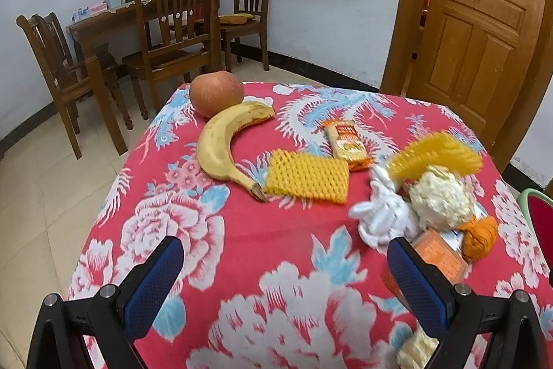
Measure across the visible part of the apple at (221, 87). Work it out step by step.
Real size ≈ 7.2 cm
Endpoints: (191, 103), (239, 79)
Size in the image = √((239 - 191)² + (103 - 79)²) = 54 px
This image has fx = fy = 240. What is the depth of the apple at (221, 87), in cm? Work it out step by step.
Depth = focal length · real size / size in the image = 240 · 7.2 / 54 = 32.0 cm
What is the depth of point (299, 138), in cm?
31.9
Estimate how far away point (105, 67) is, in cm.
99.9
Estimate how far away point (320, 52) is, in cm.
161.0
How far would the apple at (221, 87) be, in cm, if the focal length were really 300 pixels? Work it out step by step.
Depth = focal length · real size / size in the image = 300 · 7.2 / 54 = 40.0 cm
